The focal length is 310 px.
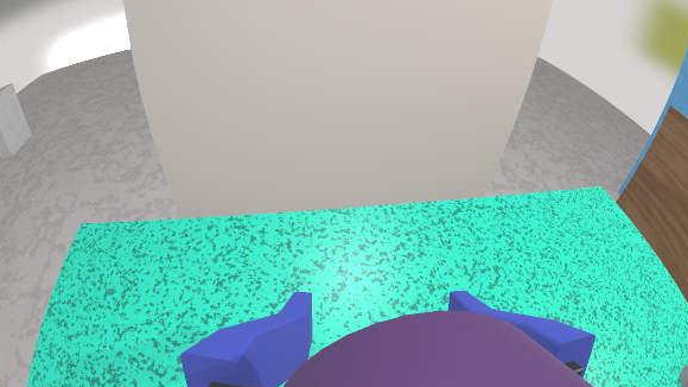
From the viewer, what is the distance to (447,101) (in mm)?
484

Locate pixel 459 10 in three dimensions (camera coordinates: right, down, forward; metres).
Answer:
(0.171, -0.275, 0.377)

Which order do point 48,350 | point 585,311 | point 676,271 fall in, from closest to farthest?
point 48,350, point 585,311, point 676,271

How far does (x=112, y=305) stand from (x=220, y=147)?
0.34 meters

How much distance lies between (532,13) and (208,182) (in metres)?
0.64

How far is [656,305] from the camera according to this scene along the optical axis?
18.1 centimetres

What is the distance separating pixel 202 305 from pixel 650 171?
0.62 metres

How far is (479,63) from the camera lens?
17.37 inches

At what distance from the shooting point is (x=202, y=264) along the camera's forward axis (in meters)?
0.21

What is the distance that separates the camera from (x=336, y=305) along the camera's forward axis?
0.648ft

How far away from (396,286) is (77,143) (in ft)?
7.52

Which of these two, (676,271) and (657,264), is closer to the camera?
(657,264)

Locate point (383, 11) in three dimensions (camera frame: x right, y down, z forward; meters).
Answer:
(0.054, -0.254, 0.370)

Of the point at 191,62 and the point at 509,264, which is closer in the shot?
the point at 509,264

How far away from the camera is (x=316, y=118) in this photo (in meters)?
0.47

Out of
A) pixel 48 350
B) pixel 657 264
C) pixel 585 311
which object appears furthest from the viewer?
pixel 657 264

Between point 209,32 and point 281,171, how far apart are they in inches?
10.44

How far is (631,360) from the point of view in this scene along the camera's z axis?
146mm

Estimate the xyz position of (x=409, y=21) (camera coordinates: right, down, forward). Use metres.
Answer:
(0.093, -0.247, 0.385)

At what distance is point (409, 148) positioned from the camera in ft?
1.77

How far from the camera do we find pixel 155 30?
32.5cm

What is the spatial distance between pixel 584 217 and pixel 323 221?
0.30 meters
